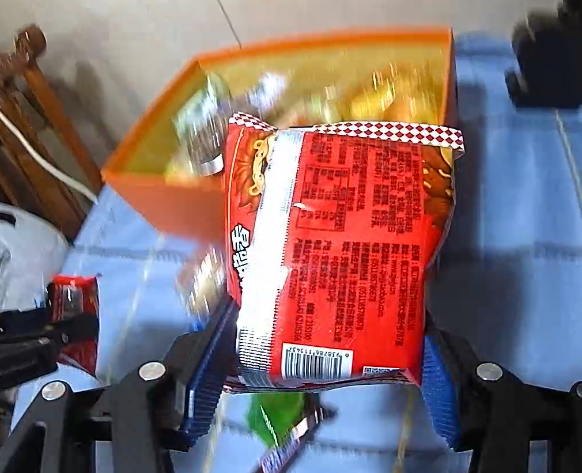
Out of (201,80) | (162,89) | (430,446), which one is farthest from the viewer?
(162,89)

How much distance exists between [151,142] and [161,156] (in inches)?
0.89

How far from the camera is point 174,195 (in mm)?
299

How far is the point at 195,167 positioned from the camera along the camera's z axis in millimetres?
332

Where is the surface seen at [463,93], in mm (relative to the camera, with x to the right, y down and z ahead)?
(209, -175, 372)

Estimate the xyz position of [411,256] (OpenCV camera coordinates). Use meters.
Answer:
(0.033, 0.006, 0.092)

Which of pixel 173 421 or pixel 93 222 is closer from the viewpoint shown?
pixel 173 421

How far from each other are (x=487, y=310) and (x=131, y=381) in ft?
0.838

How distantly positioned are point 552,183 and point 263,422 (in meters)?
0.336

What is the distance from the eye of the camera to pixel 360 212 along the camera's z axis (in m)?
0.098

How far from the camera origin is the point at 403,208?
0.315ft

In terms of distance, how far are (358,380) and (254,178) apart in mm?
67

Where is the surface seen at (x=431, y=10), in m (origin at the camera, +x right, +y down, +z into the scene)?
(0.169, -0.278, 0.347)

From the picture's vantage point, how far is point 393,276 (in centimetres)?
9.2

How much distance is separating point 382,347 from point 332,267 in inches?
1.01

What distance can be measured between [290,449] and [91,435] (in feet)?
0.707

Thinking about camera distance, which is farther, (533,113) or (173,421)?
(533,113)

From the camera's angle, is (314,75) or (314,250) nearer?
(314,250)

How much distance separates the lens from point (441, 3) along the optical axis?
1.098ft

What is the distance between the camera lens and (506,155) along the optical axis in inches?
12.09

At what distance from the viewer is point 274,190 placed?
0.105m

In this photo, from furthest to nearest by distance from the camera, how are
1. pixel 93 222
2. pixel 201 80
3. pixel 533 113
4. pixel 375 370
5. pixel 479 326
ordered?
pixel 93 222 → pixel 201 80 → pixel 533 113 → pixel 479 326 → pixel 375 370

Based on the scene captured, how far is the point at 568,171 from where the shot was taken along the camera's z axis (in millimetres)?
269
